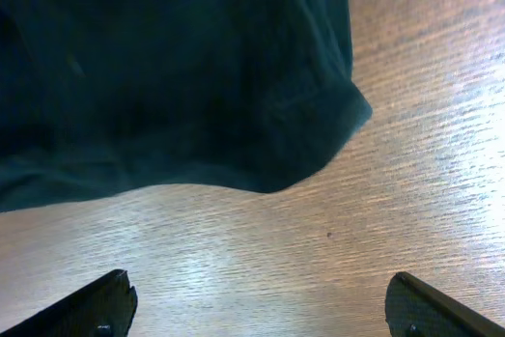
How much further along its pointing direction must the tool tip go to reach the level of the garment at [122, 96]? 2.9 inches
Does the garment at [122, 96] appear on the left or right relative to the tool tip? Left
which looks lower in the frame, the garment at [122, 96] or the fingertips The fingertips
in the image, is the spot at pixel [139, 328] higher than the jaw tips No
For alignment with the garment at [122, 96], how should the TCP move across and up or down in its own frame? 2.5 inches left, then 1.7 inches up
